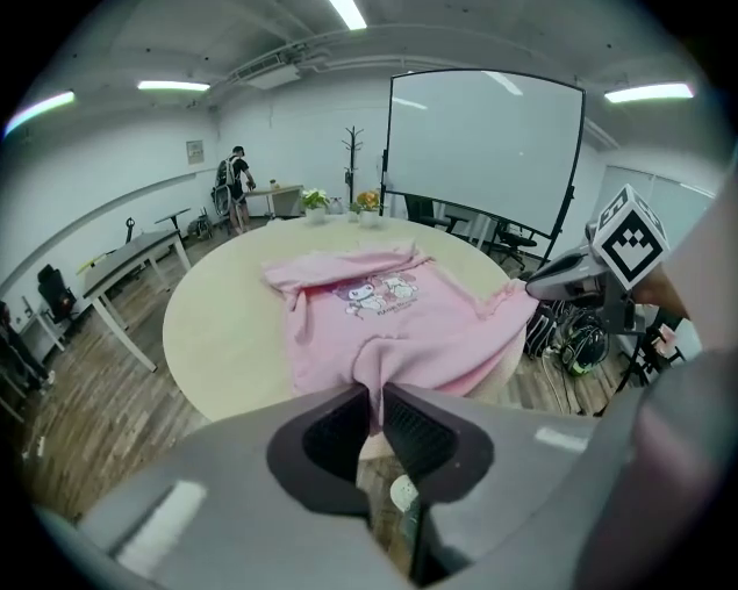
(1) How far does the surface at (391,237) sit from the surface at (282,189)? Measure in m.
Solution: ~3.136 meters
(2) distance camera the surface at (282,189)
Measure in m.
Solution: It's 2.709 meters away.
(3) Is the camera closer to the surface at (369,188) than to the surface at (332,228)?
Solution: no
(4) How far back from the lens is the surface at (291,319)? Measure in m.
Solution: It's about 0.242 meters away.
